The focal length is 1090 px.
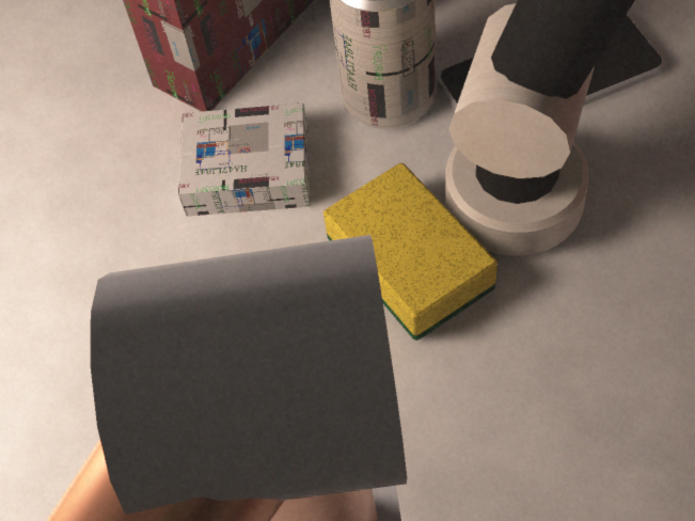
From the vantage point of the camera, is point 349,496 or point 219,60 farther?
point 219,60

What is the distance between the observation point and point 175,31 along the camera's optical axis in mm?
705

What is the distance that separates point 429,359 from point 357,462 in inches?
17.03

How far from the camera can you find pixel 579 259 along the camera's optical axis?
2.256ft

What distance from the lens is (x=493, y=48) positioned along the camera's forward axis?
0.603 meters

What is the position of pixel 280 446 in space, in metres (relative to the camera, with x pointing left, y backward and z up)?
(0.014, -0.225, -0.039)

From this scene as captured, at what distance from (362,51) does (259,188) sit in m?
0.109

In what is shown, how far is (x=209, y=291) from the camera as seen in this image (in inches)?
9.11

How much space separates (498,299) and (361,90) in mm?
166

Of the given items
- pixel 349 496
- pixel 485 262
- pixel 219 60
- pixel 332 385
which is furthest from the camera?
pixel 219 60

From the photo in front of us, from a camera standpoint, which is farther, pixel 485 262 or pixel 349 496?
pixel 485 262

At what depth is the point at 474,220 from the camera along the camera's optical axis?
672 mm

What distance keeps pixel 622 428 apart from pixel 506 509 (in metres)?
0.083

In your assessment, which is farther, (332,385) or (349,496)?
(349,496)

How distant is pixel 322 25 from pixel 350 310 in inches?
24.11

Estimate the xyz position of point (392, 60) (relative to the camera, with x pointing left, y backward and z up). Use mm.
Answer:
(-28, -689, 127)

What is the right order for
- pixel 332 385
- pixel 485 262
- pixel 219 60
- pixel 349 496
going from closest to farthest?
1. pixel 332 385
2. pixel 349 496
3. pixel 485 262
4. pixel 219 60

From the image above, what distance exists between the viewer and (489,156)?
2.035 feet

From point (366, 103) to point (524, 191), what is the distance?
0.435ft

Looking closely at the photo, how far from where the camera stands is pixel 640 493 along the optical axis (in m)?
0.608

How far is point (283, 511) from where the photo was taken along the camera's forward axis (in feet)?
0.941

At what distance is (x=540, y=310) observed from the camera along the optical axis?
67.1 centimetres

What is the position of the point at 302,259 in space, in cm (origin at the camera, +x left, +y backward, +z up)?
(1.0, -23.8, 0.0)
